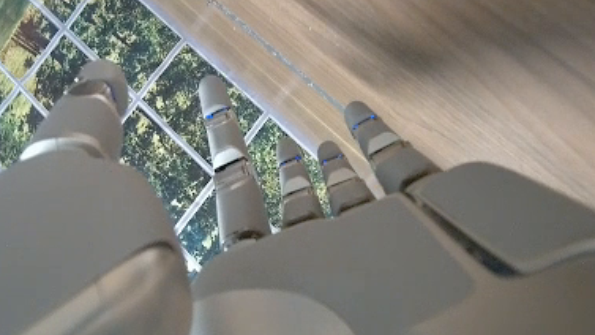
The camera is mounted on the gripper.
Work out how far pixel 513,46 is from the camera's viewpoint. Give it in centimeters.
12.7

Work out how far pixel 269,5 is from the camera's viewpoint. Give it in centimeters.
24.0

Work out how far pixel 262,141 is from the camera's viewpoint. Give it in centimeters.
58.8

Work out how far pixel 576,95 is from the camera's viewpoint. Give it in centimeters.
12.8

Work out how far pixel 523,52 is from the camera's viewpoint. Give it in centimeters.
12.7

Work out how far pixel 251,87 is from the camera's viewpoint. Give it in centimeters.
57.1

